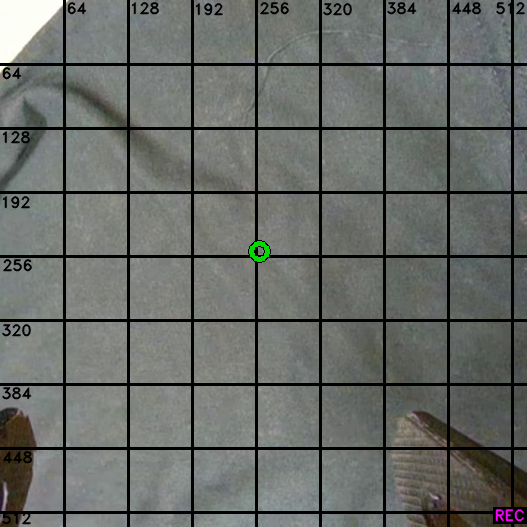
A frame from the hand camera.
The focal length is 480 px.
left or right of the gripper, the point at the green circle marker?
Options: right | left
right
